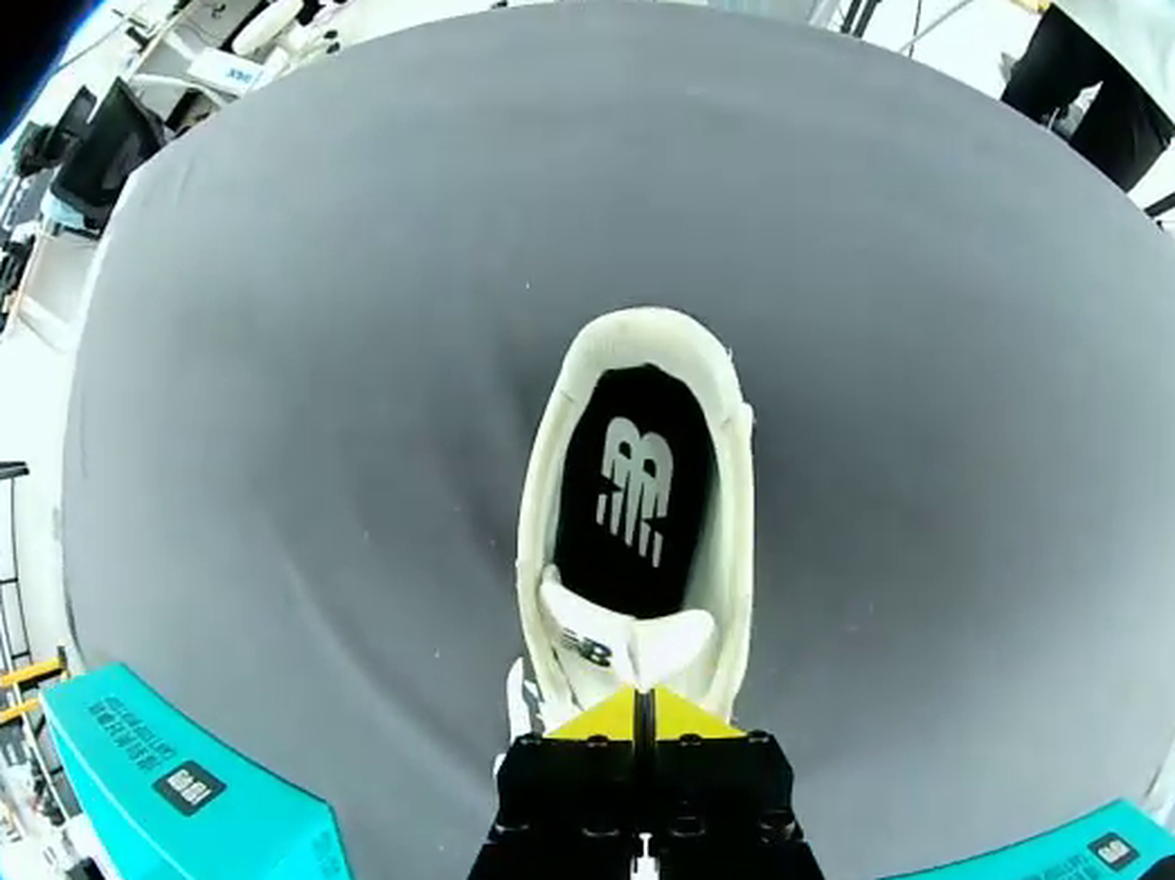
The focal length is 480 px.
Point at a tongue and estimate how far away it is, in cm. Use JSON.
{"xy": [608, 651], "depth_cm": 12.2}
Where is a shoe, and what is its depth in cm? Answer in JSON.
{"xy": [638, 500], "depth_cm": 19.5}
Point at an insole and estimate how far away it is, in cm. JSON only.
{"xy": [638, 455], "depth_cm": 19.3}
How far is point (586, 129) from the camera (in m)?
0.222
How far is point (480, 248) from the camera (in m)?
0.227
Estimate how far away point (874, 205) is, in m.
0.222
